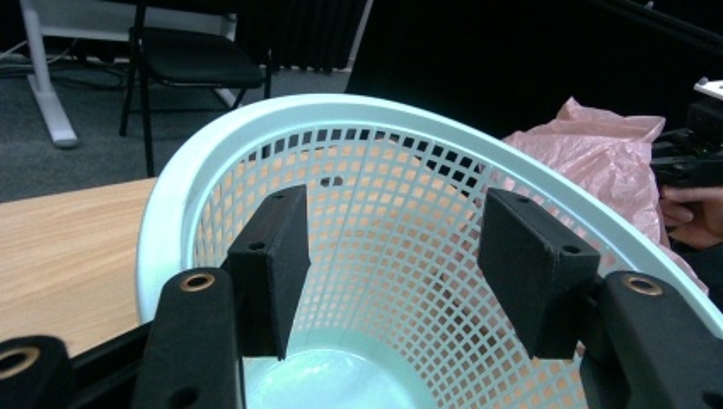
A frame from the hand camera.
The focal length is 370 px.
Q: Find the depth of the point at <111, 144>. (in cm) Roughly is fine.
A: Approximately 144 centimeters.
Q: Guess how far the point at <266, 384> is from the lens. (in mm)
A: That's 288 millimeters.
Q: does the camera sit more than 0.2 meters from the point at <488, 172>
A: yes
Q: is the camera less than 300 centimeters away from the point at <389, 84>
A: yes
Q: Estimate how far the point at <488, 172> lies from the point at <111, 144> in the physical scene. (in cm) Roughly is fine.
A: The distance is about 161 centimeters.
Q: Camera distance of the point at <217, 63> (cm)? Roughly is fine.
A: Estimated at 125 centimeters.
